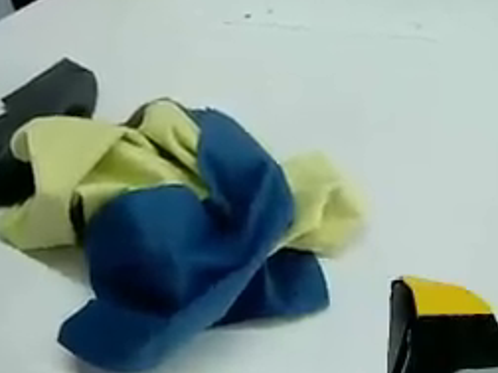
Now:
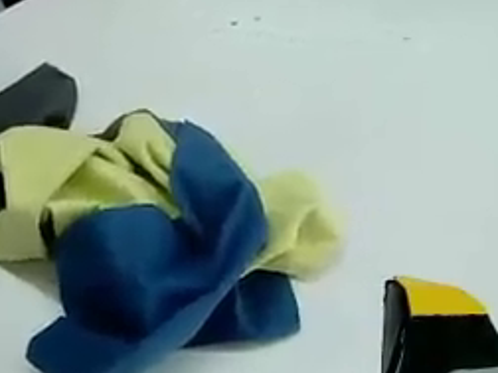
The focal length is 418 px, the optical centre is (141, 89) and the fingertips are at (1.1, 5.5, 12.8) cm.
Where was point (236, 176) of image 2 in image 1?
[261, 158]
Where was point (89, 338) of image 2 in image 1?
[122, 315]
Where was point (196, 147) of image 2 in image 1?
[221, 131]
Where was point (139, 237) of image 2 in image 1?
[169, 216]
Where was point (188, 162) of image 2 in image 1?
[214, 145]
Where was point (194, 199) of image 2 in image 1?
[221, 180]
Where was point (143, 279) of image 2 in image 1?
[175, 256]
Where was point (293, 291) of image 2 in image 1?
[320, 267]
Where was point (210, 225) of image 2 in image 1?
[238, 204]
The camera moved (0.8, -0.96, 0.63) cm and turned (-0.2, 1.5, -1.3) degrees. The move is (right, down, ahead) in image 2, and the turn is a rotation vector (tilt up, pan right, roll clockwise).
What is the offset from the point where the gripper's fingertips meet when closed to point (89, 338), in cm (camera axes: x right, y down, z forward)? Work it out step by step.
Match in image 1: (122, 315)
Lens distortion: too large to triangulate
Depth by eye ≈ 16.7 cm
Right of the camera ≈ -2.4 cm
Down from the camera ≈ 11.5 cm
From the fingertips = (right, down, depth) - fingertips = (-2.4, 11.5, 16.7) - (1.1, 5.5, 12.8) = (-3.5, 6.0, 3.9) cm
Is that point where the fingertips would close? no
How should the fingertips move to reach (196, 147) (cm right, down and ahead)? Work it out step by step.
Match in image 1: (221, 131)
Lens distortion: small
With the camera's turn undone = (221, 131) rotated by (0.2, -1.5, 1.3) degrees = (209, 131)
Shift in y = 131 - 147 = -16 px
Pixels from centre = 131 - 89 = 42 px
Depth = (focal length × move down - pixels from centre × move ahead) / shift = (418 × (-0.96) - 42 × 0.63) / (-16) = (-401.28 - 26.46) / (-16) = -427.74 / (-16) = 26.7 cm
Right of the camera = (x - centre x) × depth / focal length = (196 - 141) × 26.7 / 418 = 3.5 cm
Down from the camera = (y - centre y) × depth / focal length = (147 - 89) × 26.7 / 418 = 3.7 cm
From the fingertips = (right, down, depth) - fingertips = (3.5, 3.7, 26.7) - (1.1, 5.5, 12.8) = (2.4, -1.8, 13.9) cm
Is that point where the fingertips would close? no
